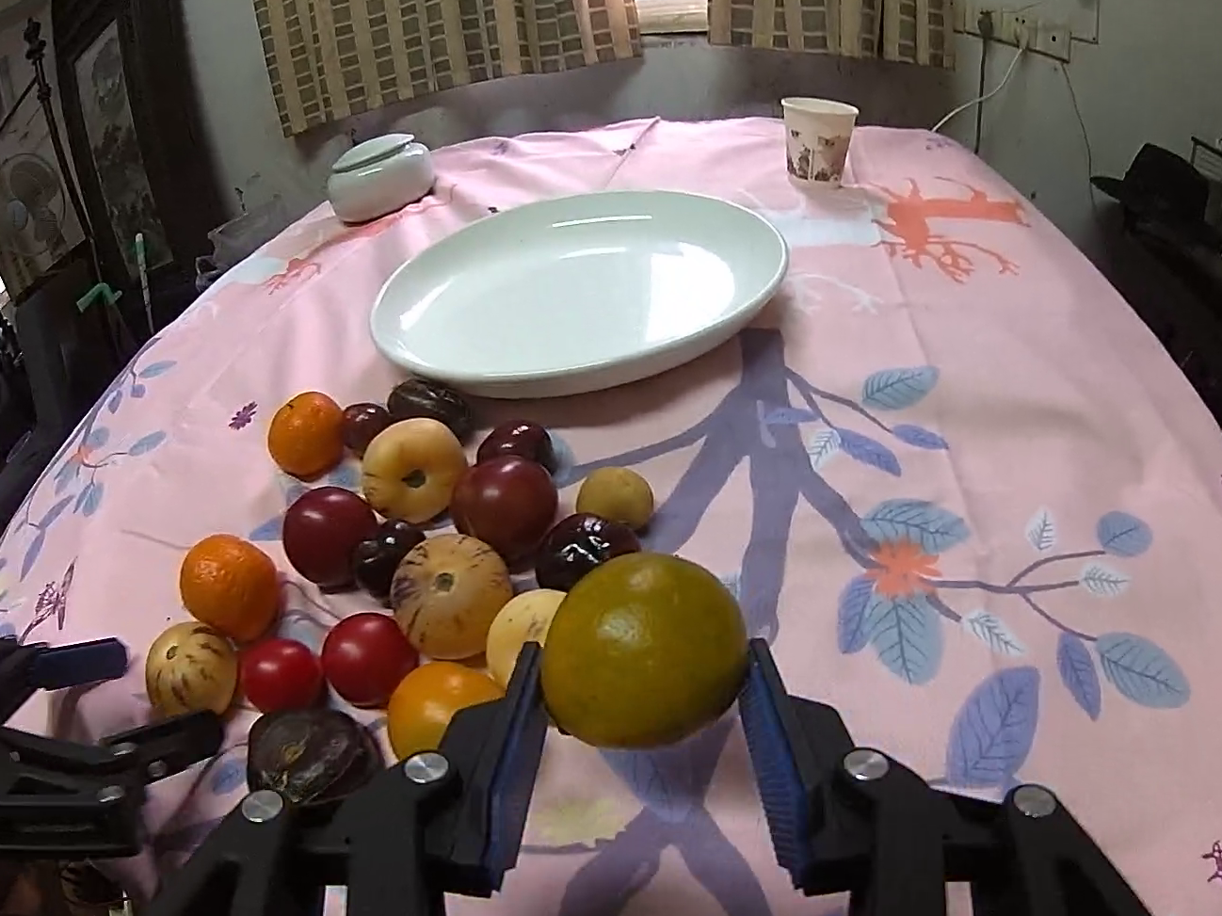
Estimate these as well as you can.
Give me the width of the green-yellow citrus, please.
[A] 145 mm
[B] 75 mm
[C] 39 mm
C
What depth does the camera see the white oval plate at?
[A] 352 mm
[B] 246 mm
A
